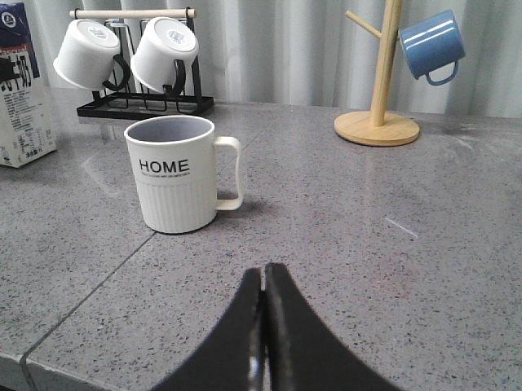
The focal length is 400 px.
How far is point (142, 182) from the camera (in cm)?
37.2
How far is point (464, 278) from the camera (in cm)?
32.9
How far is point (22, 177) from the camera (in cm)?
51.8
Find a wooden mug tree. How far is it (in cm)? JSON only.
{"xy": [379, 128], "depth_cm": 61.6}
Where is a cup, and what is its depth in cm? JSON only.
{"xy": [171, 147], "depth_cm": 34.4}
